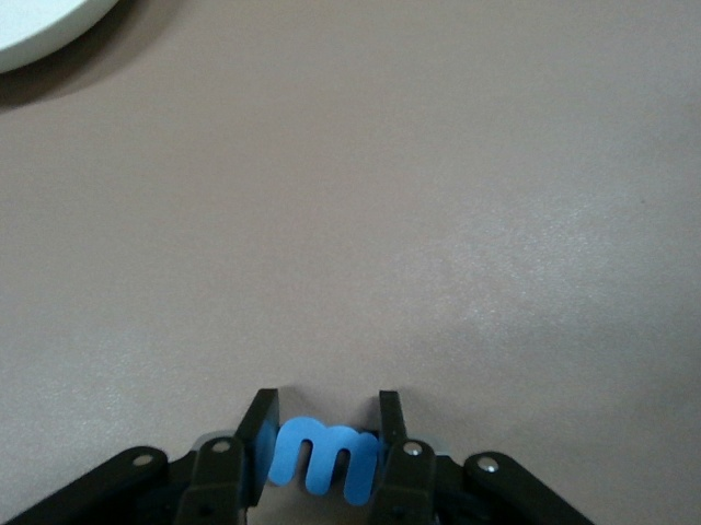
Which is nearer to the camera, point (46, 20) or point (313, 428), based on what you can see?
point (313, 428)

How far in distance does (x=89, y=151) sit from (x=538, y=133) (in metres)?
0.20

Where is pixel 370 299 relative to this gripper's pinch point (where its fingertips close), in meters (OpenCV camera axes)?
(0.017, -0.050, 0.005)

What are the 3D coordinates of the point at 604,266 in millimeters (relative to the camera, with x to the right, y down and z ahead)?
(101, 0, 171)

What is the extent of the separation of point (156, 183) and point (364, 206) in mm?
91

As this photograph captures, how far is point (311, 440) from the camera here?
14.9 cm

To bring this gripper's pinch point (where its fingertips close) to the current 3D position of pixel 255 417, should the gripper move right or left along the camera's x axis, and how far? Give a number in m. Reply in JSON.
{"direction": "left", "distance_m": 0.022}

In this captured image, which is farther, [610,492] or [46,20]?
[46,20]

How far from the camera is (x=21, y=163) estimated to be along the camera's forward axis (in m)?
0.19

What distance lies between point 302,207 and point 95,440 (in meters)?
0.12

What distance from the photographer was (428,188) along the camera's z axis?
0.18 m

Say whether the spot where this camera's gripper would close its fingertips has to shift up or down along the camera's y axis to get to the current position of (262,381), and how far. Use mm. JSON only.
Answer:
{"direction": "up", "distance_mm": 19}

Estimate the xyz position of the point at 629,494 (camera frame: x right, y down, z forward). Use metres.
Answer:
(0.098, 0.081, 0.149)

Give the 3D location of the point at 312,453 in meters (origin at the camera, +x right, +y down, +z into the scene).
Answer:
(-0.014, 0.065, 0.147)

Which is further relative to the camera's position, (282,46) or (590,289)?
(282,46)

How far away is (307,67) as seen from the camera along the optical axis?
0.20m

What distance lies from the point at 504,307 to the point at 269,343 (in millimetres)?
93

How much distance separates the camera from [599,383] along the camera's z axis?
0.16 metres

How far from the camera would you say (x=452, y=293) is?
0.555ft

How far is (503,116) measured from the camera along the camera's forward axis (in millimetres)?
189

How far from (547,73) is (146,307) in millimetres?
204

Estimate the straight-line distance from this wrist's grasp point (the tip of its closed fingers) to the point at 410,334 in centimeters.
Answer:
4.8

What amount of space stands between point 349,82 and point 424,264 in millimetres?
93

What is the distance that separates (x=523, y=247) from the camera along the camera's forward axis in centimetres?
17.4

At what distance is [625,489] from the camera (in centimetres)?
15.0
